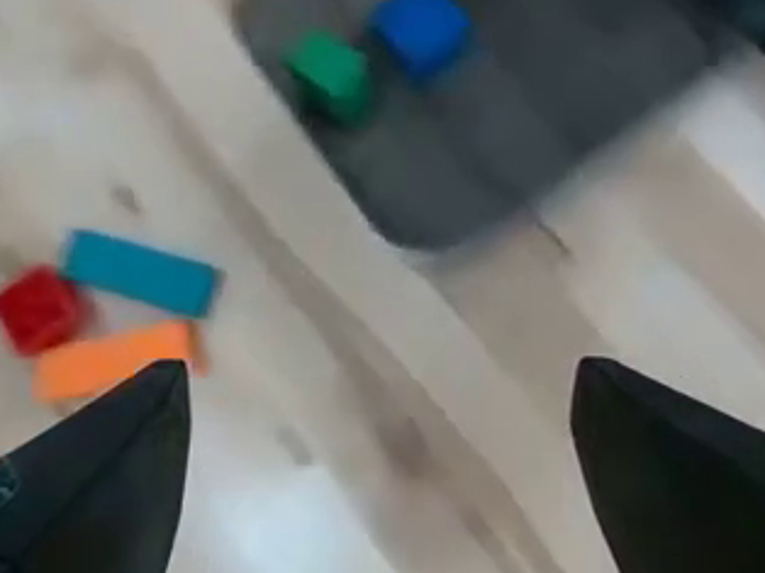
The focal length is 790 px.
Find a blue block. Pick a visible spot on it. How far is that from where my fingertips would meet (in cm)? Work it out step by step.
Where the fingertips would meet: at (403, 403), depth ~ 10.9 cm
Blue block: at (115, 266), depth ~ 36.8 cm
Forward = object depth - fingertip depth = 36.8 - 10.9 = 25.9 cm
Right of the fingertips ~ -10.9 cm
Down from the fingertips ~ -1.9 cm
Distance = sqrt(forward**2 + right**2 + down**2) = sqrt(25.9**2 + (-10.9)**2 + (-1.9)**2) = 28.2 cm
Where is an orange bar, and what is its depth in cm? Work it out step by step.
Pixel: (81, 366)
Edge pixels: (34, 379), (196, 344)
Size in the image = sqrt((196 - 34)**2 + (379 - 344)**2) = 166 px
Actual size ~ 7.6 cm
Distance from the camera = focal length * actual size / size in the image = 790 * 7.6 / 166 = 36.2 cm
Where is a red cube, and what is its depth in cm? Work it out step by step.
Pixel: (40, 306)
Edge pixels: (2, 328), (76, 291)
Size in the image = sqrt((76 - 2)**2 + (328 - 291)**2) = 83 px
Actual size ~ 3.7 cm
Distance from the camera = focal length * actual size / size in the image = 790 * 3.7 / 83 = 35.2 cm
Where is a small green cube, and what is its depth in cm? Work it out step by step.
Pixel: (325, 64)
Edge pixels: (291, 51), (370, 103)
Size in the image = sqrt((370 - 291)**2 + (103 - 51)**2) = 95 px
Actual size ~ 4.4 cm
Distance from the camera = focal length * actual size / size in the image = 790 * 4.4 / 95 = 36.6 cm
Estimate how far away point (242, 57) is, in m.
0.398
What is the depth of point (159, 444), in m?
0.088
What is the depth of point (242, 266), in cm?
37.4
